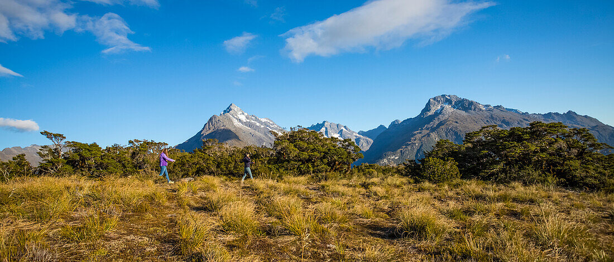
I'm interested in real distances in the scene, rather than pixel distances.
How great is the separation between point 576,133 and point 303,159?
1695 centimetres

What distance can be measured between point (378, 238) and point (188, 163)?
15.3 m

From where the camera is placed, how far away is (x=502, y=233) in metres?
4.44

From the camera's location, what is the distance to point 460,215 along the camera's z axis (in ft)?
19.6

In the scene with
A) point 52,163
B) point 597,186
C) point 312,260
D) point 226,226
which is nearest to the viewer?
point 312,260

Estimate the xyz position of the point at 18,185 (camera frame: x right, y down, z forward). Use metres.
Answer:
(-7.55, 1.43, 5.82)

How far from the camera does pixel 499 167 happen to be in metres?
13.5

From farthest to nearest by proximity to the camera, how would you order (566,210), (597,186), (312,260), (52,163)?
(52,163), (597,186), (566,210), (312,260)

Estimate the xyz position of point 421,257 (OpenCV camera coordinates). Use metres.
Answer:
(2.04, 2.25, 3.97)

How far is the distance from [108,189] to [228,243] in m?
4.36

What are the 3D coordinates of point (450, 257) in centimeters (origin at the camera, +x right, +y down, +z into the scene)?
(251, 221, 387)

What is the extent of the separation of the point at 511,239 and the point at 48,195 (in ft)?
33.9

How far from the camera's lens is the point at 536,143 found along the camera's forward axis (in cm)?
1379

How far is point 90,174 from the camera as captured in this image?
13.3 meters

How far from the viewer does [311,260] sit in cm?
399

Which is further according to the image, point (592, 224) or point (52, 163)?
point (52, 163)

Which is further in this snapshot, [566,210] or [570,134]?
[570,134]

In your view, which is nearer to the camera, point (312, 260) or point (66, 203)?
point (312, 260)

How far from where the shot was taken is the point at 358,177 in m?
15.3

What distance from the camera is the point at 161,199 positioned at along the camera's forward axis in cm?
655

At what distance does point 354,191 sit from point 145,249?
811 cm

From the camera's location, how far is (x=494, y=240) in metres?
4.27

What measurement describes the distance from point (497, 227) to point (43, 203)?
10.0 m
